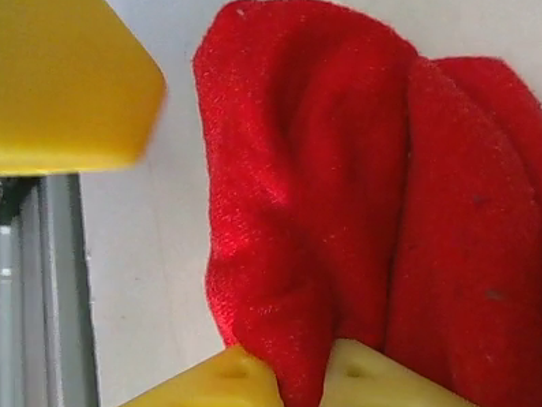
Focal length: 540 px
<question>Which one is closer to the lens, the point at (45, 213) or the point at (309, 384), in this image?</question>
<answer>the point at (309, 384)</answer>
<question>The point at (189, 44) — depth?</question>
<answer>178 mm</answer>
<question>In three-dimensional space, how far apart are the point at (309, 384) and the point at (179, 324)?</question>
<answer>89 mm</answer>
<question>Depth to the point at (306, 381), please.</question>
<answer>76 mm</answer>
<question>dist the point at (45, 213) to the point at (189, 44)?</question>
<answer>135 mm</answer>
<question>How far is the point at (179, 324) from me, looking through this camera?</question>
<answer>159 mm</answer>
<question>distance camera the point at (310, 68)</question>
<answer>92 mm</answer>
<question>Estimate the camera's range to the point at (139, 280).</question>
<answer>181 mm</answer>
